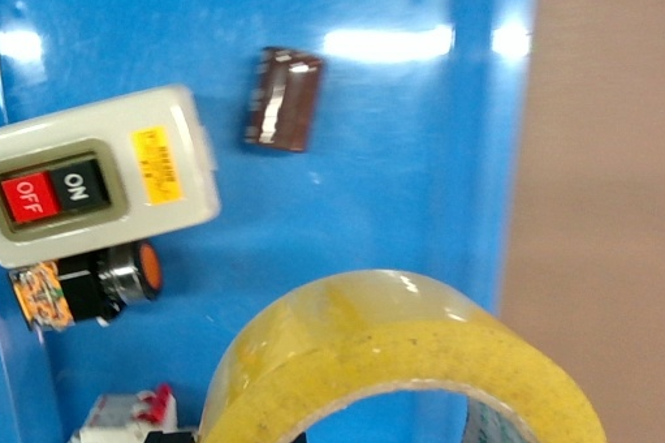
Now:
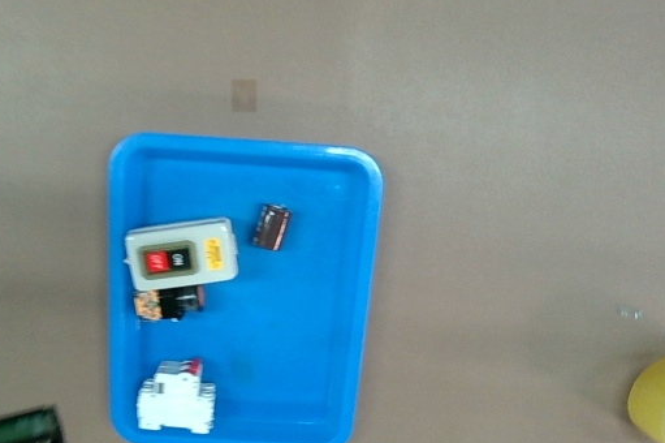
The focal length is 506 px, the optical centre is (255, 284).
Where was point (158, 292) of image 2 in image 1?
[55, 267]
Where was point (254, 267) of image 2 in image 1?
[256, 195]
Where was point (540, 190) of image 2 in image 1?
out of view
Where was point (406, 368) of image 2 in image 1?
[563, 363]
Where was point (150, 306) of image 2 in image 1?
[47, 299]
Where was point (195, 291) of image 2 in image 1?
[136, 256]
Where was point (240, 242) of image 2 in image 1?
[219, 146]
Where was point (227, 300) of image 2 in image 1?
[206, 268]
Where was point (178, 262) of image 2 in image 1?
[79, 193]
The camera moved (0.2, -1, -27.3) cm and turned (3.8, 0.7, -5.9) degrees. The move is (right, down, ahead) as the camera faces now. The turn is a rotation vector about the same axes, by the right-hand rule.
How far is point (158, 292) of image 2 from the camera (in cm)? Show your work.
Same point in image 1: (55, 267)
Lens distortion: small
Corrected for the turn = (55, 267) rotated by (-3.8, -0.7, 5.9) degrees = (49, 280)
Disparity in x = 49 − 158 = -109 px
Pixels from centre = 49 − 255 = -206 px
Depth = (focal length × move right − pixels from centre × move ahead) / disparity = (506 × 0.2 − (-206) × (-27.3)) / (-109) = (101.2 − 5623.8) / (-109) = -5522.6 / (-109) = 50.7 cm
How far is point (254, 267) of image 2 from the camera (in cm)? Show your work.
Same point in image 1: (256, 195)
Lens distortion: small
Corrected for the turn = (256, 195) rotated by (-3.8, -0.7, 5.9) degrees = (257, 229)
Disparity in y = 229 − 267 = -38 px
Pixels from centre = 229 − 284 = -55 px
Depth = (focal length × move down − pixels from centre × move ahead) / disparity = (506 × (-1) − (-55) × (-27.3)) / (-38) = (-506 − 1501.5) / (-38) = -2007.5 / (-38) = 52.8 cm
